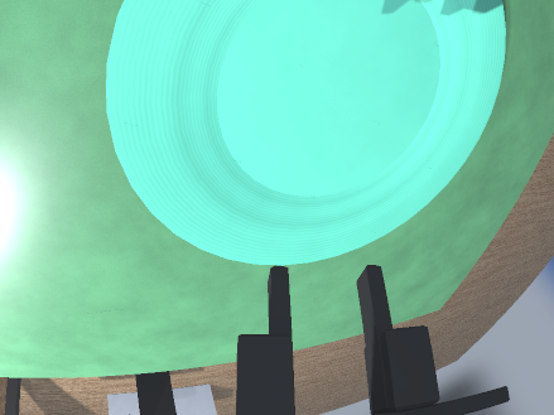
the spot at pixel (514, 13) vs the spot at pixel (22, 86), which is further away
Return JSON.
Answer:
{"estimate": "spot at pixel (514, 13)"}
Depth order question: does the plate at (303, 71) come after the spot at pixel (543, 67) going away from the camera? Return JSON.
Answer:
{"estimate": false}
How far apart are the plate at (303, 71) and the spot at pixel (22, 86) in real space, point to point? Use inches. Return JSON.
Answer:
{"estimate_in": 5.9}
what is distance of the spot at pixel (299, 259) to the camera
Use inches. Return JSON.
Answer:
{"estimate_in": 10.7}
Less than 9 in from the camera: is that where the spot at pixel (465, 264) is? Return JSON.
Answer:
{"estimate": false}
Where along the depth axis is the spot at pixel (255, 163), counting from the camera? Use inches. Return JSON.
Answer:
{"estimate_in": 8.5}
How far is the spot at pixel (386, 163) from where the picture was taken? Use inches. Return JSON.
Answer:
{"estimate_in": 10.0}
